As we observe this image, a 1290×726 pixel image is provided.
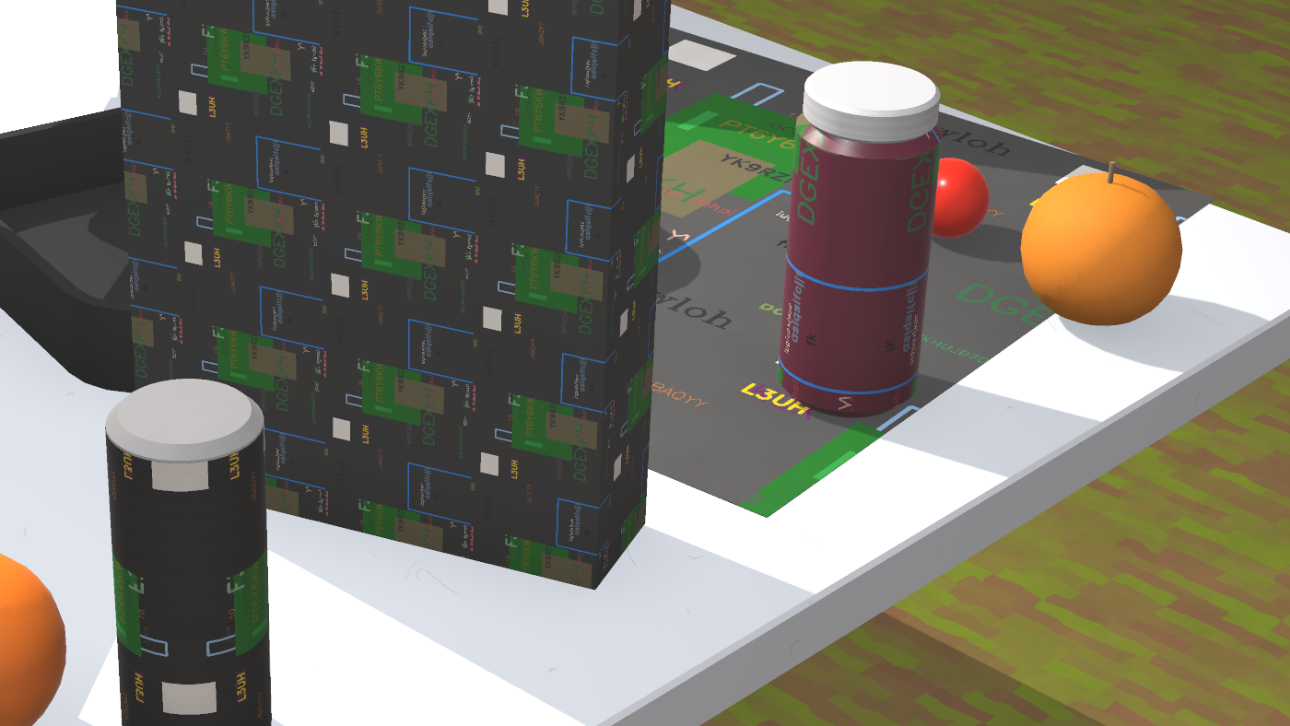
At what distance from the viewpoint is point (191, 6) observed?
3.488ft

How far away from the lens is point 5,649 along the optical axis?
0.972 m

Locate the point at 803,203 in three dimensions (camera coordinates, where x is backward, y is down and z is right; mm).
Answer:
(-1206, -68, 67)

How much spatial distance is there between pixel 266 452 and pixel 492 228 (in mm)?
156

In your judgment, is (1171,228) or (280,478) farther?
(1171,228)

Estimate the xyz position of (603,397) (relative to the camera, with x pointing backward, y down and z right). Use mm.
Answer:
(-1073, 13, -16)

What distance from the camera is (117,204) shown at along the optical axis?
139.5cm

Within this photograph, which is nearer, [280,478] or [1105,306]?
[280,478]

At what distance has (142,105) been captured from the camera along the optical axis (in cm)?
109.1

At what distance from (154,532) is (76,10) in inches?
29.20

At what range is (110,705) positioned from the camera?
1034 millimetres

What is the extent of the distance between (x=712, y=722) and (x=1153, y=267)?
0.873 meters

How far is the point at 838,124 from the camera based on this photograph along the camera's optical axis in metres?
1.179

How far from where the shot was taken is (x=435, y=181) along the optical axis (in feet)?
3.470

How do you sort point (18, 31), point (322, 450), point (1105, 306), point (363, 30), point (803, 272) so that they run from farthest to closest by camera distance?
point (18, 31) → point (1105, 306) → point (803, 272) → point (322, 450) → point (363, 30)

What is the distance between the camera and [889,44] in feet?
10.764

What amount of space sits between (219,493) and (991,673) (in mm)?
1297
